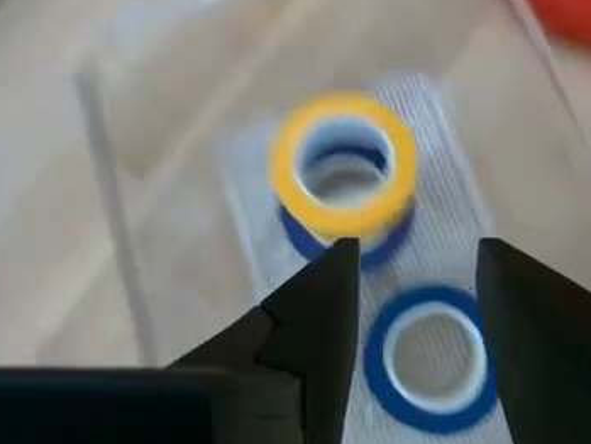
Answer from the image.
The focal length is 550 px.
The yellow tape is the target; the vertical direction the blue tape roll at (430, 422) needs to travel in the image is up.
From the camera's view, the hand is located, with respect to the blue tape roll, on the left.
